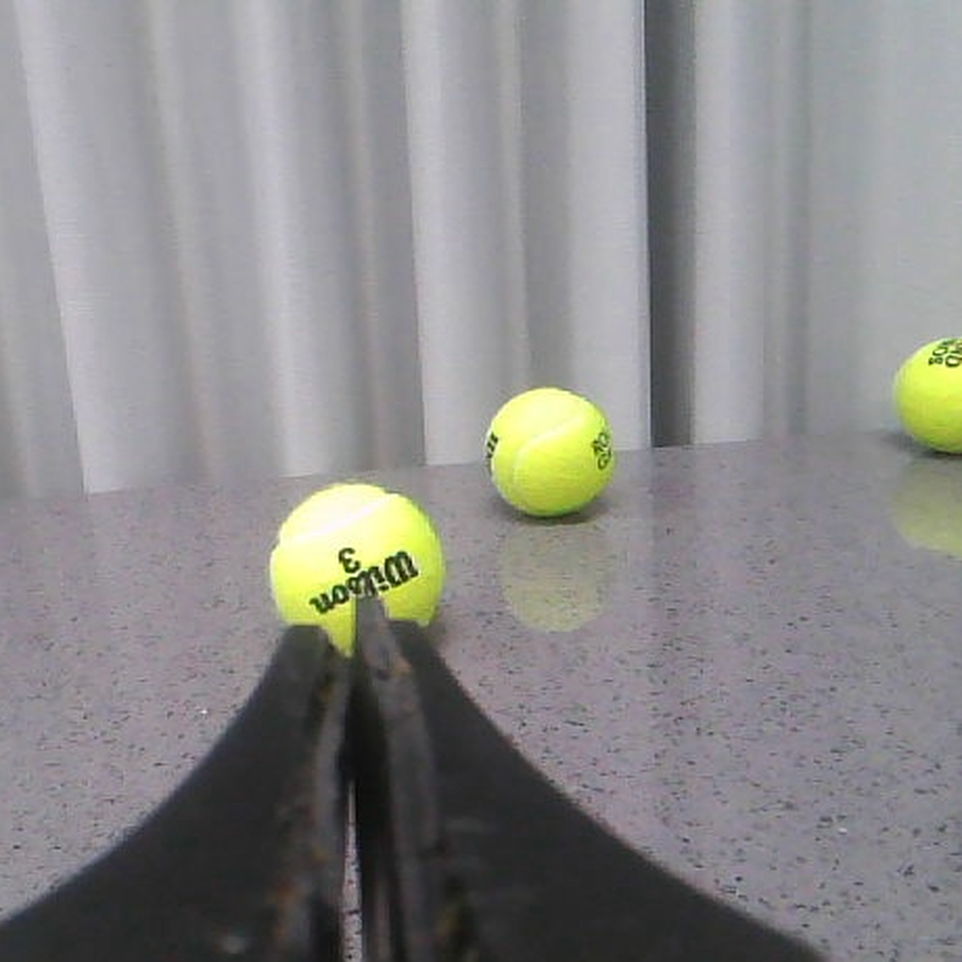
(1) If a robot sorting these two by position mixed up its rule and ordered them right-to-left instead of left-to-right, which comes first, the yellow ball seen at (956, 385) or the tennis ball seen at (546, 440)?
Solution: the yellow ball
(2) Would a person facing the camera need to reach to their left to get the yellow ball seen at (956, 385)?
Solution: yes
